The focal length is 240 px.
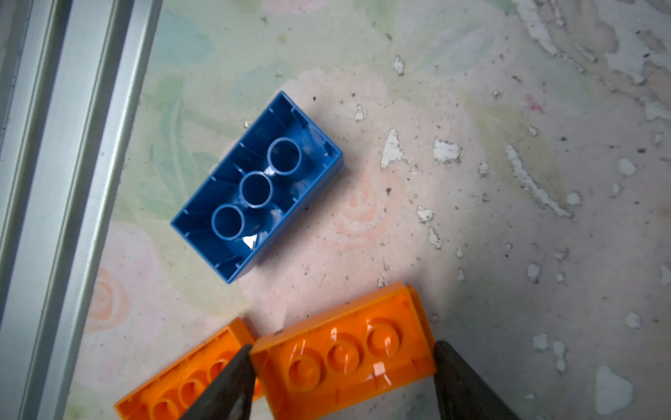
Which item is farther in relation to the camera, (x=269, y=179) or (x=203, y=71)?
(x=203, y=71)

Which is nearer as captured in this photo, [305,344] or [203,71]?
[305,344]

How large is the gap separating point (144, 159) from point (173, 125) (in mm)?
21

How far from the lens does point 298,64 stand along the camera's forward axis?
0.108 meters

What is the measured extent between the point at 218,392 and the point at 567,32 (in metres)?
0.182

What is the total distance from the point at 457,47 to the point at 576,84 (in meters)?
0.053

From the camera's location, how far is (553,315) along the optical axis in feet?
0.351

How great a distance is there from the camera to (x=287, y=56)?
4.27 inches

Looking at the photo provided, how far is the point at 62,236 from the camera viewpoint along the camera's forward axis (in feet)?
0.385

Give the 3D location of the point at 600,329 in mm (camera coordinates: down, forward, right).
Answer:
(47, 106, 117)

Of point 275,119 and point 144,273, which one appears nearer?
point 275,119

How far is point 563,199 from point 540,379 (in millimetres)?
77

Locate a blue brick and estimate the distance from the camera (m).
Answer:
[258, 186], 0.095 m

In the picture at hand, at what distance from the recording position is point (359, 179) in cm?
10.9

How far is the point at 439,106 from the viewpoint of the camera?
10.6 centimetres

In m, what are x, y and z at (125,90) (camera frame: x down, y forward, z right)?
(-0.057, 0.113, -0.103)

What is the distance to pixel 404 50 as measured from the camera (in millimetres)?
106

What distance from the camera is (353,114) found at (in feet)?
0.354
